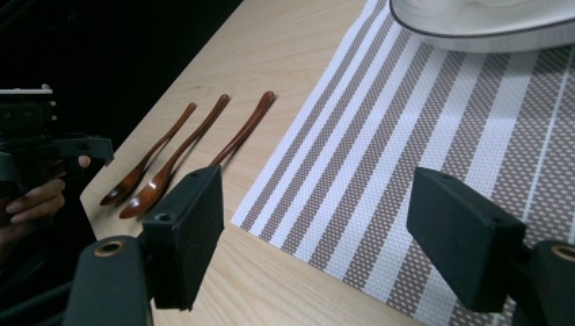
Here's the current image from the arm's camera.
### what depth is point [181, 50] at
47.2 inches

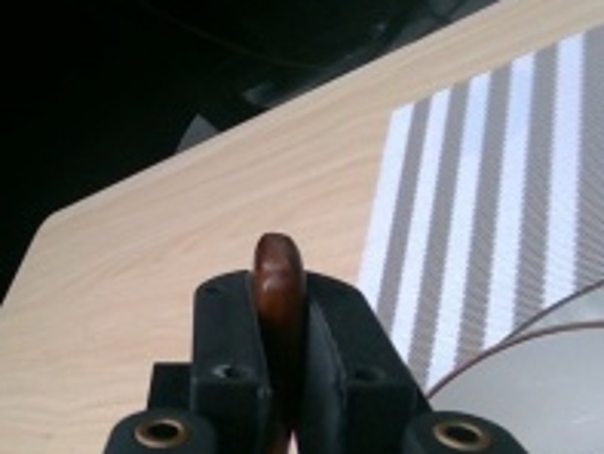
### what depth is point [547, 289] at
10.8 inches

